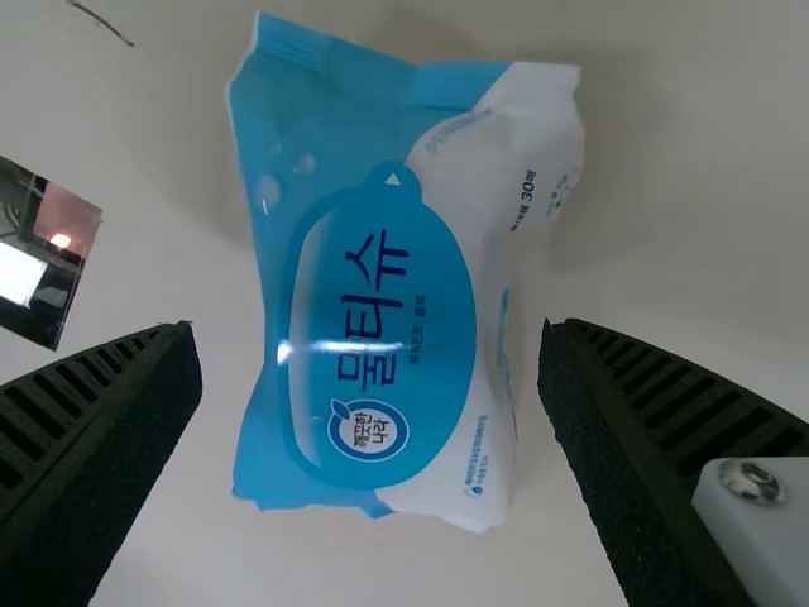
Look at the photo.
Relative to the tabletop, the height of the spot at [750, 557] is 0.118 m.
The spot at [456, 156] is 0.045 m above the tabletop.
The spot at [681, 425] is 0.094 m above the tabletop.
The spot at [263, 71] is 0.040 m above the tabletop.
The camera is 0.166 m above the tabletop.
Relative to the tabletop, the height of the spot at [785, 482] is 0.110 m.
